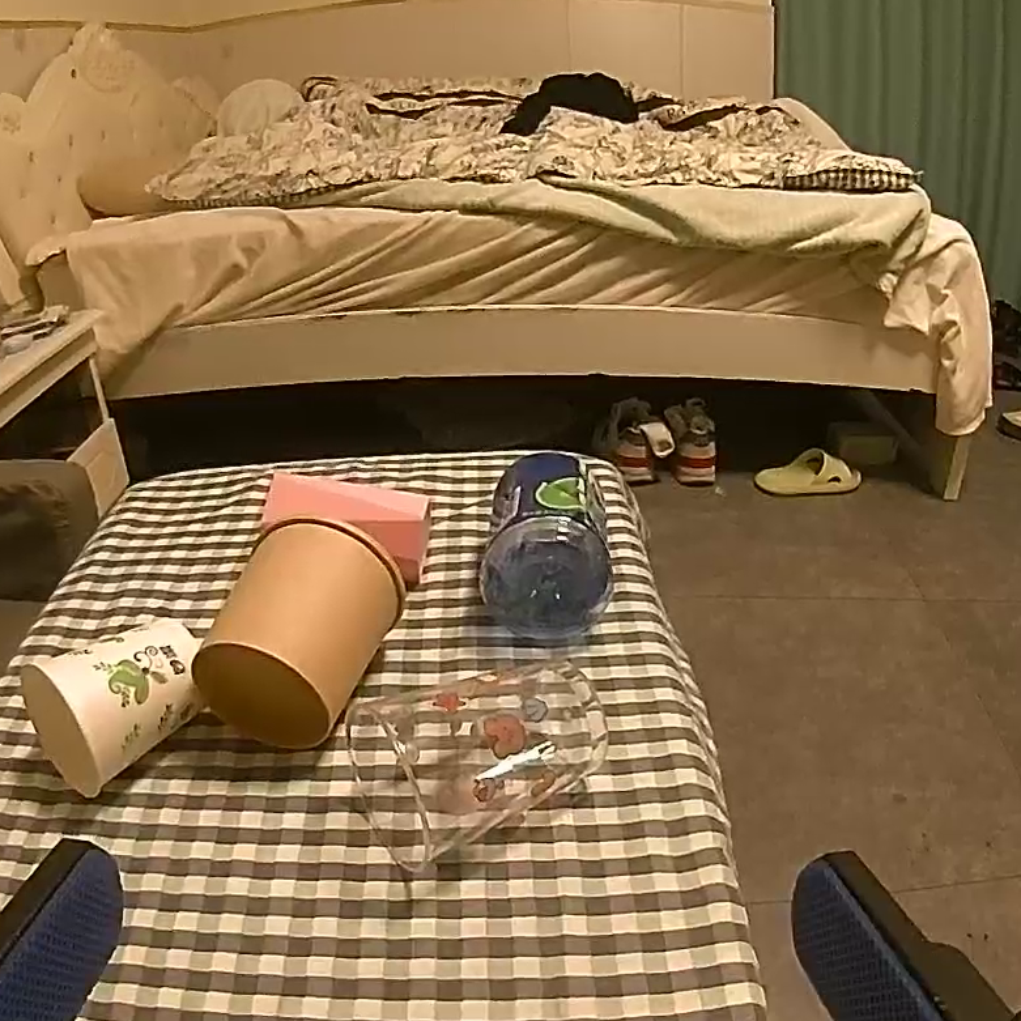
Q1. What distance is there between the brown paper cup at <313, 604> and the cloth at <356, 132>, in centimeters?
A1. approx. 166.6 centimeters

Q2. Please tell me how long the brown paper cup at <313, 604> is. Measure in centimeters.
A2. approx. 11.4 centimeters

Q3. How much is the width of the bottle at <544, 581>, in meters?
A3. approx. 0.065 meters

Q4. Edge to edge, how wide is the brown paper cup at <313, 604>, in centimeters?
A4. approx. 7.3 centimeters

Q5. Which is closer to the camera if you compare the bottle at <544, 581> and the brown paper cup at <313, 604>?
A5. the brown paper cup

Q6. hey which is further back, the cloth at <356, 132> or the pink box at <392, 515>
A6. the cloth

